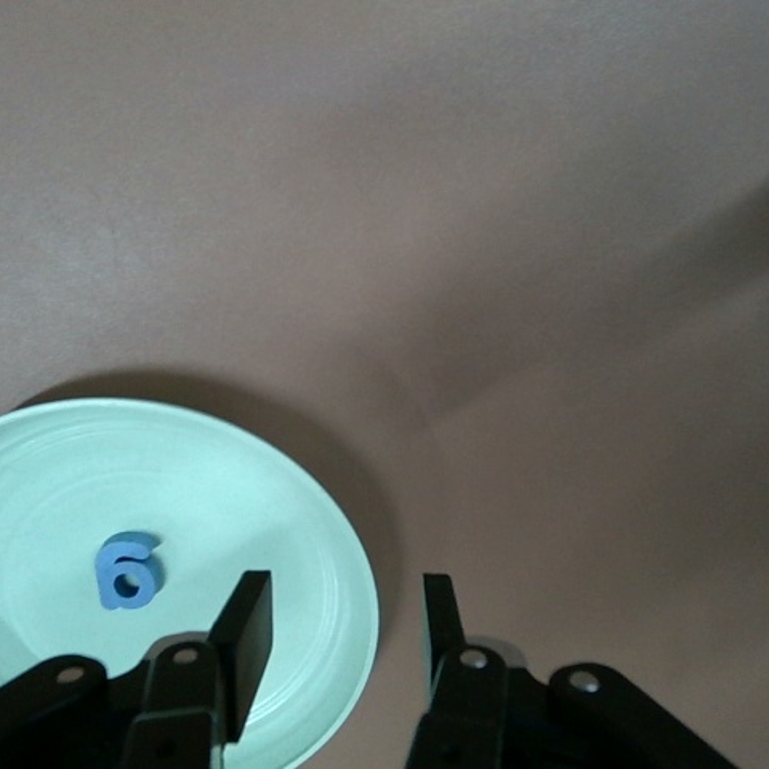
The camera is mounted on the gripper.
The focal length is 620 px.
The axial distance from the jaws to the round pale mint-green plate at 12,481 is 8 cm.
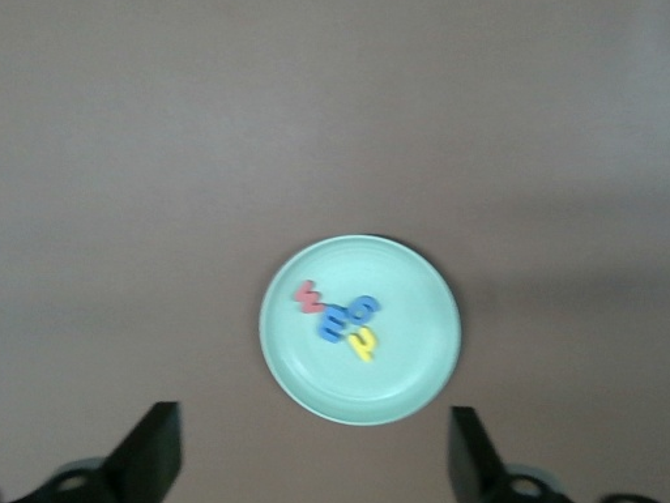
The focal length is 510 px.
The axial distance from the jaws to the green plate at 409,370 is 36 cm.
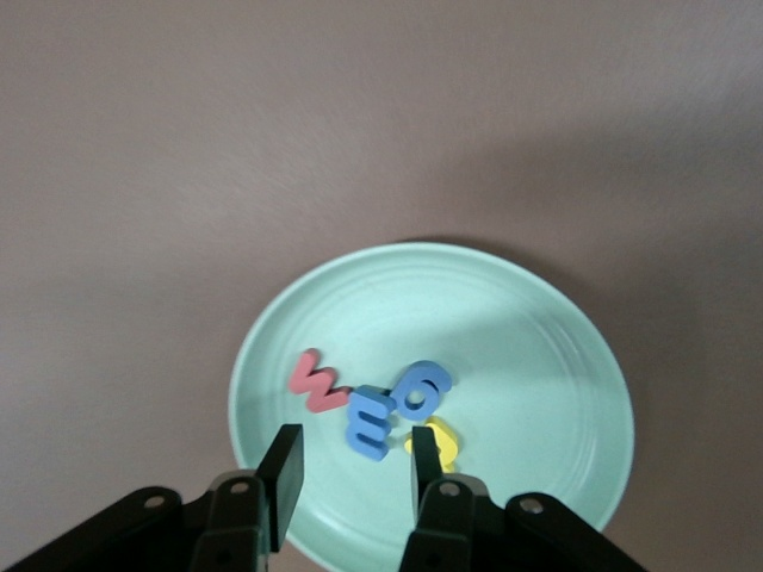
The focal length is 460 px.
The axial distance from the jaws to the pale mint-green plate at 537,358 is 7 cm.
